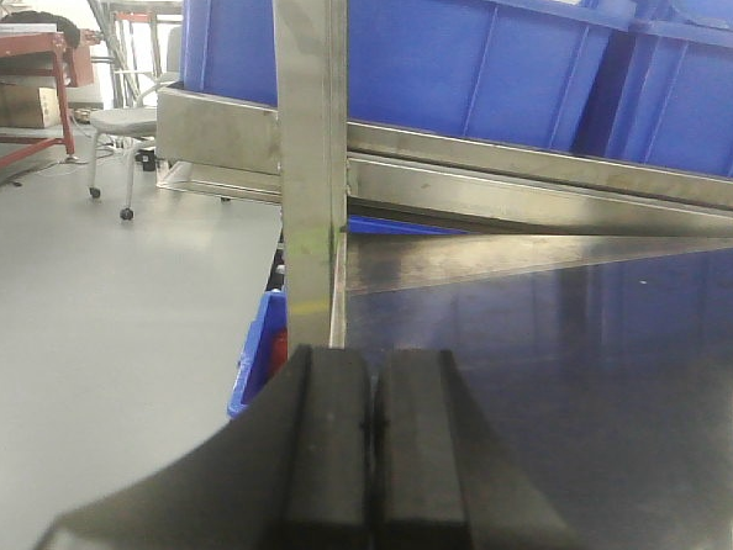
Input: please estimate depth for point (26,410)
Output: About 1412 millimeters from the camera.
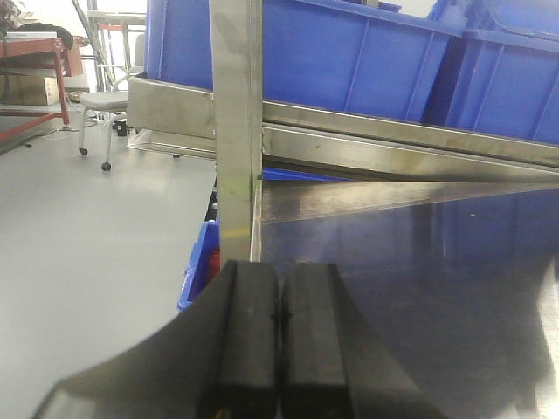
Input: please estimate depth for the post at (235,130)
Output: About 580 millimeters from the camera.
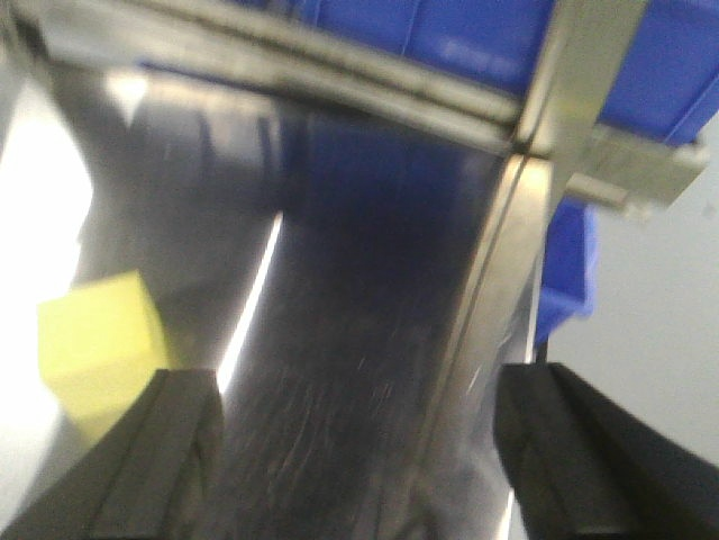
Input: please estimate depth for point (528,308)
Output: About 417 millimeters from the camera.
